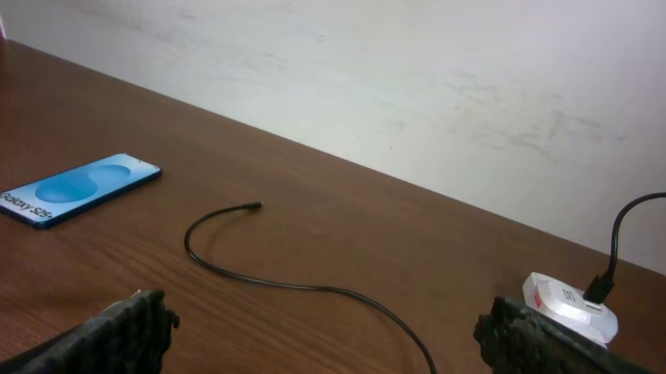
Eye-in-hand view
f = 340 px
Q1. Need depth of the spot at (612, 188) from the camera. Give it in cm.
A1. 52.1 centimeters

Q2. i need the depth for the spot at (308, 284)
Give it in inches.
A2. 13.7 inches

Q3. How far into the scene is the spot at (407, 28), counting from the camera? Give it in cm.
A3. 53.2 centimeters

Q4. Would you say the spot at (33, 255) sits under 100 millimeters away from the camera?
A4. no

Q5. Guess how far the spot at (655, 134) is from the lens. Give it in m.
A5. 0.478 meters

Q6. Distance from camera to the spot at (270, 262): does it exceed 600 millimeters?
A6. no

